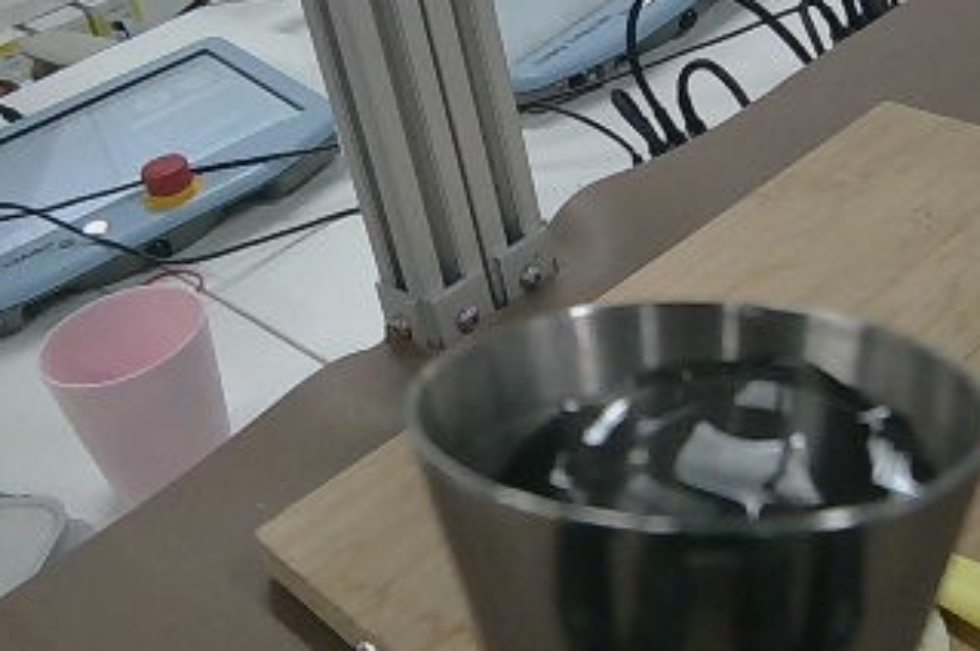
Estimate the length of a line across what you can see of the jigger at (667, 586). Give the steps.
Actual size ~ 3.7 cm
Edge pixels: (462, 586), (938, 586)
Size in pixels = 938 - 462 = 476 px
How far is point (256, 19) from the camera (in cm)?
116.2
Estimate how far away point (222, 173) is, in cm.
87.0
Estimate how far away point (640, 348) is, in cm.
13.7
